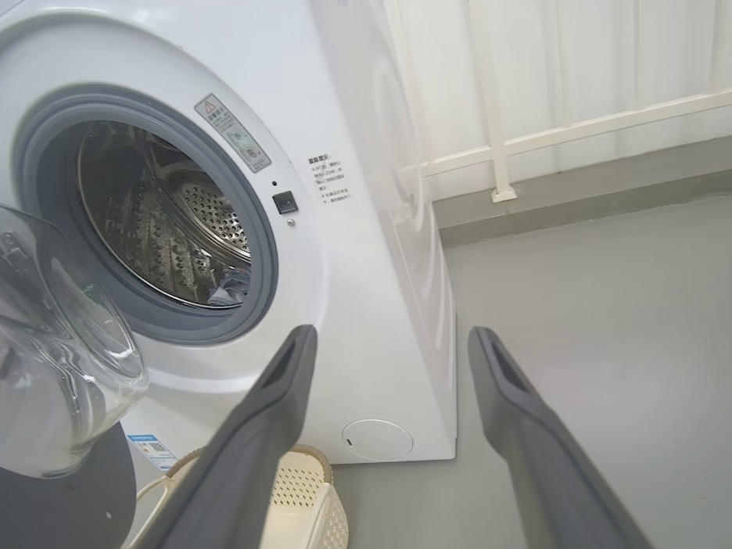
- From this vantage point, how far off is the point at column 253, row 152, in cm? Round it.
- 38 centimeters
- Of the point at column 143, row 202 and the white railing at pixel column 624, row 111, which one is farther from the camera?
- The white railing at pixel column 624, row 111
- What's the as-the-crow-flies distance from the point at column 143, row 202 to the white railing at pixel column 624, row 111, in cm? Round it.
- 121 centimeters
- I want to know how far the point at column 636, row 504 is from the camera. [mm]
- 437 millimeters
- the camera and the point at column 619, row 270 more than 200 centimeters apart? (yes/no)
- No
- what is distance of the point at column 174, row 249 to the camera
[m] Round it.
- 0.76 meters
